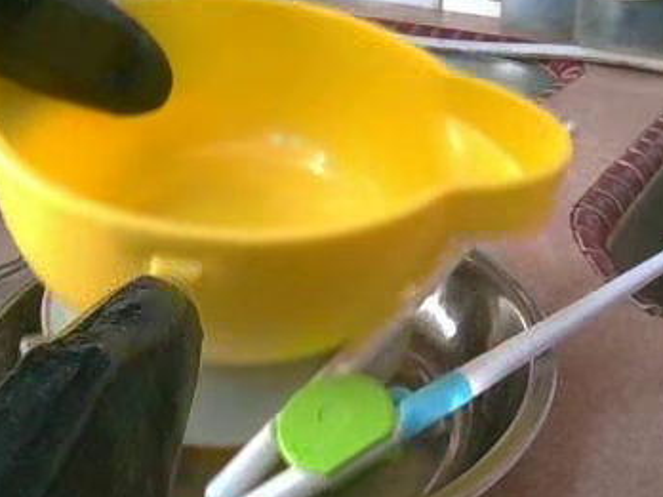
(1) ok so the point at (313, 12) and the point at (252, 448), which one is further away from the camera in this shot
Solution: the point at (313, 12)
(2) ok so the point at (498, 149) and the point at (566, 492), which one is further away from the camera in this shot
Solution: the point at (498, 149)
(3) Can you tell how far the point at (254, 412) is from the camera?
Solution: about 18.7 cm
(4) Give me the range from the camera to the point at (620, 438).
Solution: about 19.5 cm
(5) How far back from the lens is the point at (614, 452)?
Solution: about 19.1 cm
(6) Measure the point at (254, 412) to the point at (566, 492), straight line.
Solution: about 7.8 cm
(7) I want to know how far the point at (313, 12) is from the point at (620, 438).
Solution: about 14.9 cm
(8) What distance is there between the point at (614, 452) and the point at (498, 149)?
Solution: about 8.6 cm
